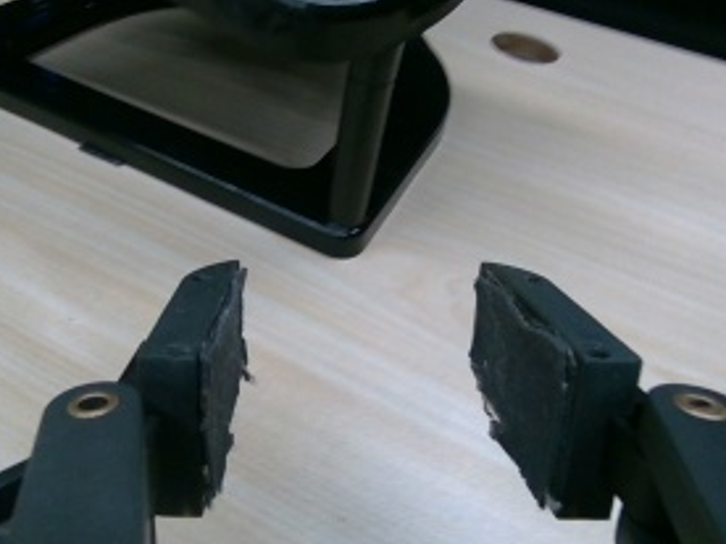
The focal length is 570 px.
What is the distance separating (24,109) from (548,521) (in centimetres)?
28.6

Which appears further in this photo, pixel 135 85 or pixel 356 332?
pixel 135 85

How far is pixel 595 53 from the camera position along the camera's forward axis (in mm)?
433

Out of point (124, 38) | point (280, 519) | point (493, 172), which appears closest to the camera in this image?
point (280, 519)

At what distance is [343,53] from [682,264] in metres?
0.20

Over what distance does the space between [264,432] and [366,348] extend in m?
0.05

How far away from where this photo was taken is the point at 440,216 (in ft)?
0.89

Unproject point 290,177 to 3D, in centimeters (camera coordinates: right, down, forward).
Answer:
(-3.3, -4.2, 25.2)

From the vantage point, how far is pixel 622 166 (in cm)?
32.8

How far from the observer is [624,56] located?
0.44 metres

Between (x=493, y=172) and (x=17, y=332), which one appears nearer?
(x=17, y=332)

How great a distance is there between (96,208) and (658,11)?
1.26 meters

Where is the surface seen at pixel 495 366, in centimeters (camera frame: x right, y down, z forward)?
(2.2, 1.6, 9.7)

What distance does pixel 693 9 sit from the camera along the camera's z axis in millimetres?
1207

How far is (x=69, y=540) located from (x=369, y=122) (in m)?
0.17

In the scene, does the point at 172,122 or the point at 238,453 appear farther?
the point at 172,122

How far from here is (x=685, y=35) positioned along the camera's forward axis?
3.637 ft

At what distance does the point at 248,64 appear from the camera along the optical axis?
34.1cm

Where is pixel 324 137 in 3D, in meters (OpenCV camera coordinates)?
(-0.021, -0.070, 0.298)

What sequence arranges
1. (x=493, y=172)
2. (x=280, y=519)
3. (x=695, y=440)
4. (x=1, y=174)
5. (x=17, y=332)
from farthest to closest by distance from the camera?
(x=493, y=172) → (x=1, y=174) → (x=17, y=332) → (x=280, y=519) → (x=695, y=440)

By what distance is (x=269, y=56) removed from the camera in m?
0.35

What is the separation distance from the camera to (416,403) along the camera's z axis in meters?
0.20

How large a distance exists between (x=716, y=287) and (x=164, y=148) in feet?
0.84
